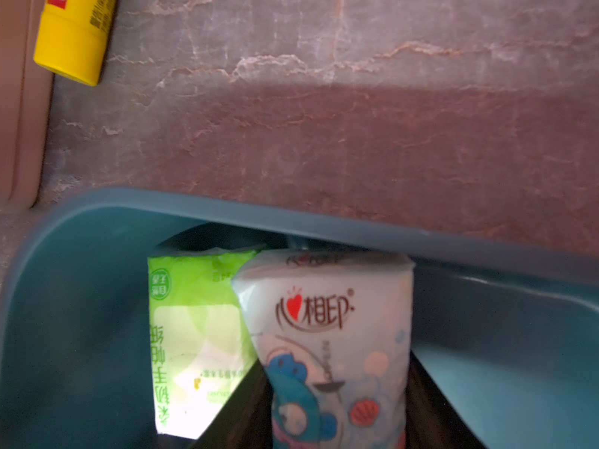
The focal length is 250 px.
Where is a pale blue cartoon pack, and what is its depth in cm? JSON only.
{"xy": [328, 330], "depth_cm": 6.8}
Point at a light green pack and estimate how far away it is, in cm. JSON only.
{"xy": [188, 330], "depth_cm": 10.3}
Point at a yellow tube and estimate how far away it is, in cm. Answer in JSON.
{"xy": [72, 39], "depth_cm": 13.5}
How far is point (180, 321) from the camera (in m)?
0.10
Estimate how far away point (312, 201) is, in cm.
12.8
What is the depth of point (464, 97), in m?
0.11
